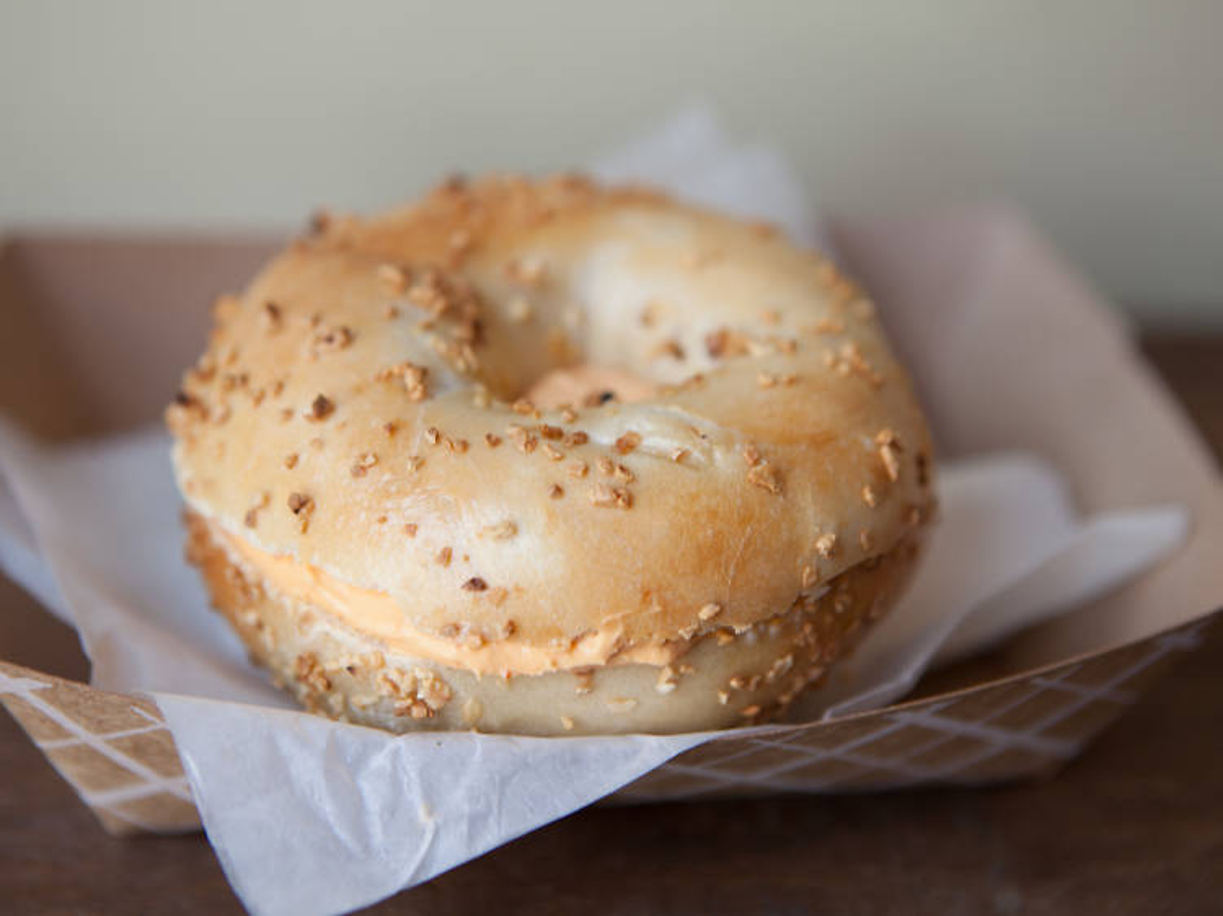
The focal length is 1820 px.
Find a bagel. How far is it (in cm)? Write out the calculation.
Location: (551, 463)
Opposite edges: (173, 457), (930, 470)
Size in the image = √((930 - 173)² + (470 - 457)²) = 757 px
Real size ≈ 10.7 cm
Distance = focal length × real size / size in the image = 1820 × 10.7 / 757 = 25.7 cm
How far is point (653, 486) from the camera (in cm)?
24.8
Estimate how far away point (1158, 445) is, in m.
0.340
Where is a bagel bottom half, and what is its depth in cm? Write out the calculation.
Location: (551, 695)
Opposite edges: (251, 656), (838, 656)
Size in the image = 838 - 251 = 587 px
Real size ≈ 8.2 cm
Distance = focal length × real size / size in the image = 1820 × 8.2 / 587 = 25.4 cm
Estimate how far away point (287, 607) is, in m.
0.258
